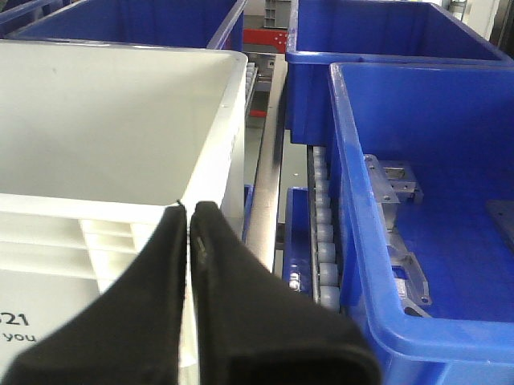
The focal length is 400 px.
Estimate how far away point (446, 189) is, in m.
0.61
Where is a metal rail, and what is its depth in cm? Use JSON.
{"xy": [261, 234], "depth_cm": 49.1}
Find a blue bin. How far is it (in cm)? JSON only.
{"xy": [439, 118], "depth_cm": 61.5}
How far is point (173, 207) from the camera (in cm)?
12.6
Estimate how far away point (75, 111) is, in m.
0.50
